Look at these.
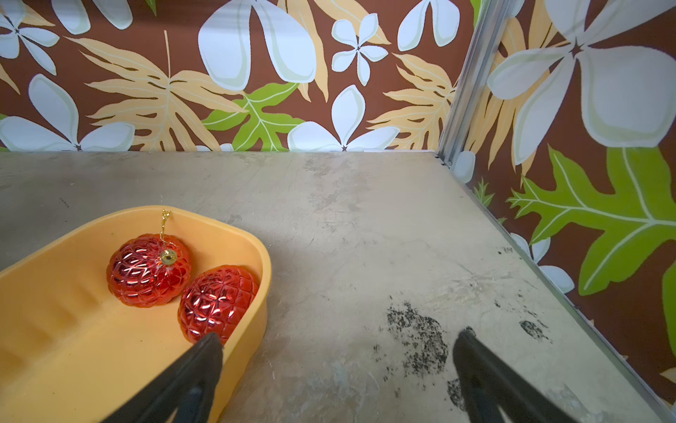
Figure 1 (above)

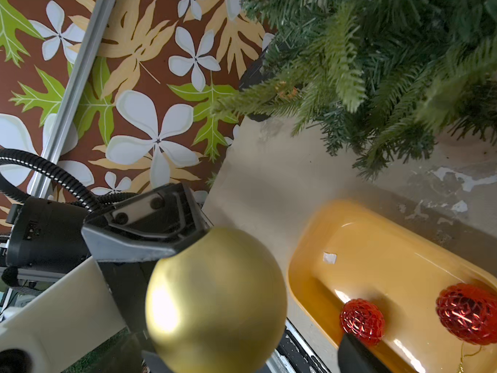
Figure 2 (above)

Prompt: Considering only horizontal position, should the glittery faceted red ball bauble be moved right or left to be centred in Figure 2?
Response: left

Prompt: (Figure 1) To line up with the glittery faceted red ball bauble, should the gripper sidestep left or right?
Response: left

